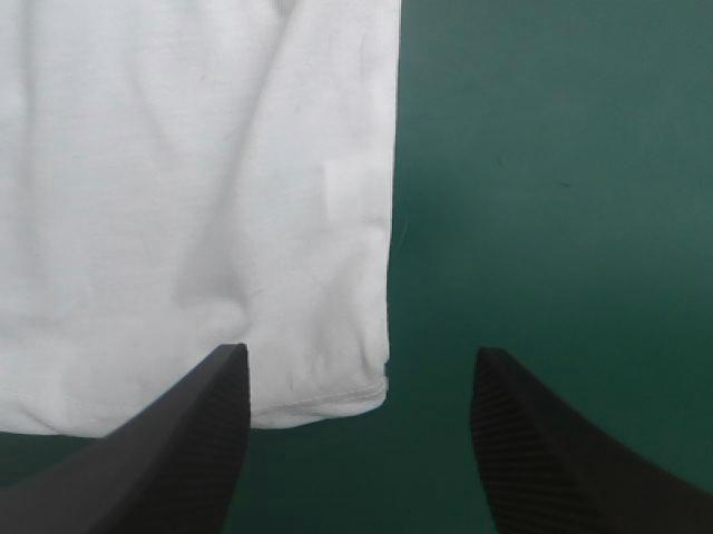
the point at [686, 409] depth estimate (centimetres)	21.6
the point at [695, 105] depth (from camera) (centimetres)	18.6
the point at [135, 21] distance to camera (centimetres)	17.1
